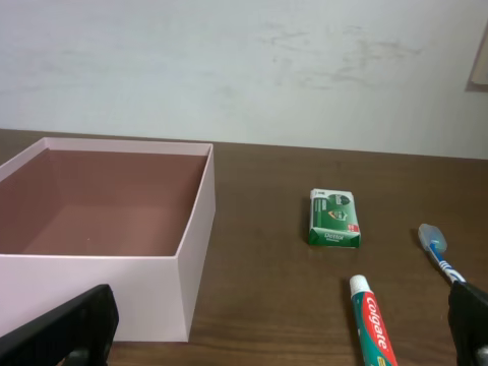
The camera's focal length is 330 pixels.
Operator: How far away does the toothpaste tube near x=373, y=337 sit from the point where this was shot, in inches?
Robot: 10.1 inches
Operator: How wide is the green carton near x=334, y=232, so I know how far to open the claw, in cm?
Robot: 5.3 centimeters
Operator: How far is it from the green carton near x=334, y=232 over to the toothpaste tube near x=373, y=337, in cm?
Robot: 12.7 centimeters
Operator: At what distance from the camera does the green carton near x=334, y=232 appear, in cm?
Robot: 36.5 centimeters
